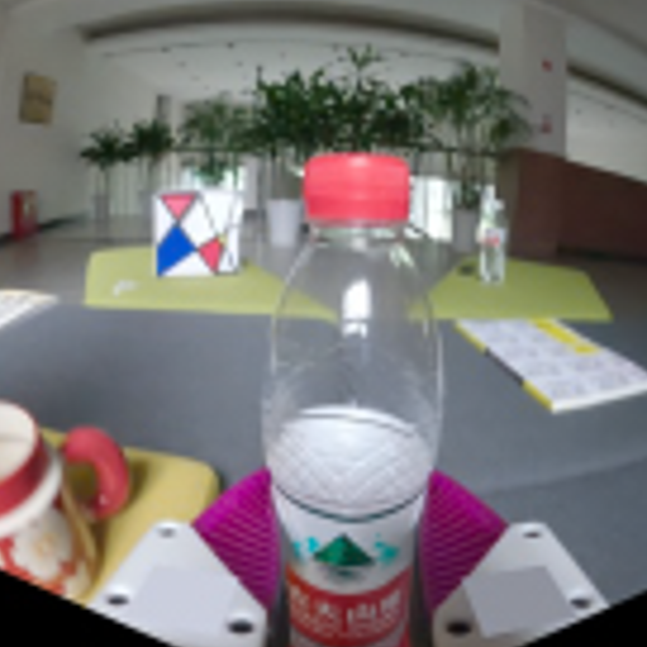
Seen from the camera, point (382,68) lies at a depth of 6.30 m.
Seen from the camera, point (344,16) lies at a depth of 4.49 m.
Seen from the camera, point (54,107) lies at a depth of 4.28 m.
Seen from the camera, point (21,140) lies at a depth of 3.79 m.
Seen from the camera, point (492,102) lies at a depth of 3.44 m.
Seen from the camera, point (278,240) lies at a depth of 3.78 m.
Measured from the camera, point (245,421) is 0.44 m away.
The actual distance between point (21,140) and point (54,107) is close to 0.86 m.
